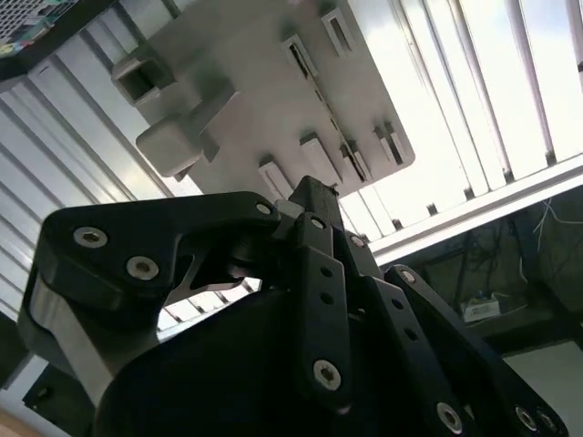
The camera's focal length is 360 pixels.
Camera distance of the spot at column 570, row 290?
1.452m
Which one is more distant from the lens: the spot at column 54, row 266 or the spot at column 405, row 22?
the spot at column 405, row 22
Which object has the greater depth, the spot at column 331, row 399 or the spot at column 163, row 144?
the spot at column 163, row 144
Distance, the spot at column 163, row 144 to the spot at column 54, row 266?
0.148m
Going by depth from the camera, is the spot at column 576, row 213 the nearer one relative to the spot at column 344, row 333?
no
